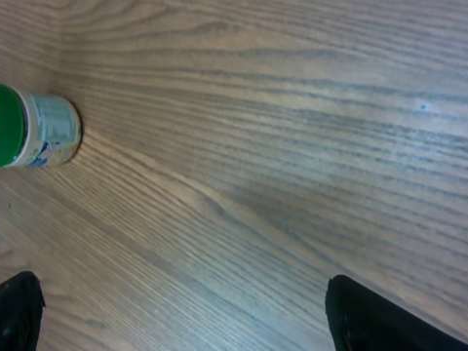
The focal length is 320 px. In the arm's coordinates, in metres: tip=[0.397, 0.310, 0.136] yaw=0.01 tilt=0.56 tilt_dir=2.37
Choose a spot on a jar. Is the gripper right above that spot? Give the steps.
Jar: at (13, 128)
Spot straight below the gripper: (274, 215)
Offset right in the picture ~ -0.177 m
Offset up in the picture ~ 0.062 m
Picture right, in the arm's axes = (cos(yaw), sin(yaw)) = (cos(0.01), sin(0.01)) = (1.000, 0.010)
Picture up, in the arm's axes = (-sin(yaw), cos(yaw)) = (-0.010, 1.000)
Move = offset right * picture right + offset up * picture up = -0.177 * (1.000, 0.010) + 0.062 * (-0.010, 1.000) = (-0.178, 0.060) m
New position = tip + move = (0.397, 0.310) + (-0.178, 0.060) = (0.219, 0.370) m
Distance to move = sqrt((-0.178)**2 + 0.060**2) = 0.188 m
Lined up (within 0.02 m)? 0.188 >= 0.02, so no
